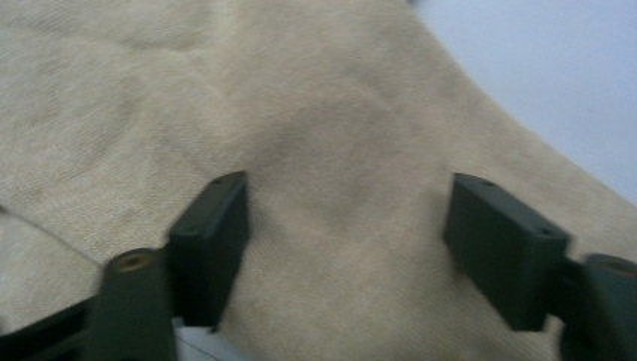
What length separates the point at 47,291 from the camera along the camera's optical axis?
0.294 ft

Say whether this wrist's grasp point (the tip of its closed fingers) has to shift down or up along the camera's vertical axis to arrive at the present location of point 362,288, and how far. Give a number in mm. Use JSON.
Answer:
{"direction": "down", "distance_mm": 25}

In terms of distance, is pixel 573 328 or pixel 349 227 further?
pixel 349 227

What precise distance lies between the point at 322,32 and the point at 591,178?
13.0 cm

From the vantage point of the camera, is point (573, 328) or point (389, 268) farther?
point (389, 268)

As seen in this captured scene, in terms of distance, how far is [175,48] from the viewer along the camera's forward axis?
0.135m

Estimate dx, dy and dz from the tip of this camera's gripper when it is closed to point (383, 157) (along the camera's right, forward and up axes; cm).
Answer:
(1.4, 0.3, 1.5)

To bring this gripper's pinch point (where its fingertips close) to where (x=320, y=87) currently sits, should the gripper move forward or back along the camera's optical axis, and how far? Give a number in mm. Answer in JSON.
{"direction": "forward", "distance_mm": 22}

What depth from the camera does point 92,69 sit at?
0.118m

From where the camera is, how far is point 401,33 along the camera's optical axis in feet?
0.489

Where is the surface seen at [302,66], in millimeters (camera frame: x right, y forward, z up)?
(-7, 142, 49)

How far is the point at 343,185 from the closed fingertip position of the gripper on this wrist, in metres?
0.007

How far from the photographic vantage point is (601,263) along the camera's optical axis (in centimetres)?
6.3

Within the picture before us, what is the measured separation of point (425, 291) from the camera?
3.73 inches

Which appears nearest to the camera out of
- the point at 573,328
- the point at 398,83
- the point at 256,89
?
the point at 573,328

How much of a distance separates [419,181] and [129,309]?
0.296 feet

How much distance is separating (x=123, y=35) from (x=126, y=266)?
120 millimetres

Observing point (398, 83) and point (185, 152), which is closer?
point (185, 152)

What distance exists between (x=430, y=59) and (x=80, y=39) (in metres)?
0.152

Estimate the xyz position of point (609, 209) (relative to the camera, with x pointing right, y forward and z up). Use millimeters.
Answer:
(119, 132, -12)

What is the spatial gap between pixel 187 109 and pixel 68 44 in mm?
72

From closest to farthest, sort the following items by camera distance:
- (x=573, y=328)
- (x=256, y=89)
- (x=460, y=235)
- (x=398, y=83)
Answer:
(x=573, y=328), (x=460, y=235), (x=256, y=89), (x=398, y=83)

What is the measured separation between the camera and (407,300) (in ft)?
0.307

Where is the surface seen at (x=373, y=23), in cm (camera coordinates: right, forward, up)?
(2.5, 14.9, 7.2)

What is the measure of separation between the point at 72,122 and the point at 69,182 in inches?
0.89

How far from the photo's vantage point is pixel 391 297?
0.094 metres

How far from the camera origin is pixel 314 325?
9.1 cm
